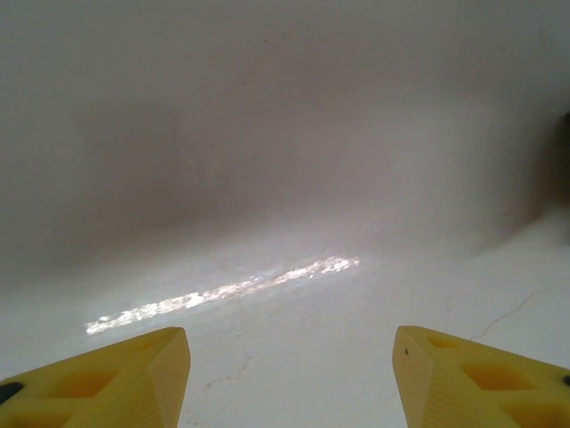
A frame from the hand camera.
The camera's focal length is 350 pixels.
Query: how far away is the point at (374, 375) from the camera in this shot
A) 18.3 centimetres B) 12.4 centimetres
Result: A)
Query: For this image, determine the depth of the point at (128, 304).
A) 6.9 centimetres B) 12.7 centimetres
Result: B)
Query: Give the 3D distance separating the point at (104, 130) and the point at (250, 38).
A) 6.0 centimetres B) 3.8 centimetres C) 2.4 centimetres
Result: A)
Query: How far does the point at (250, 38) lie from the point of view of this shot?
A) 12.5 centimetres B) 7.0 centimetres
Result: A)
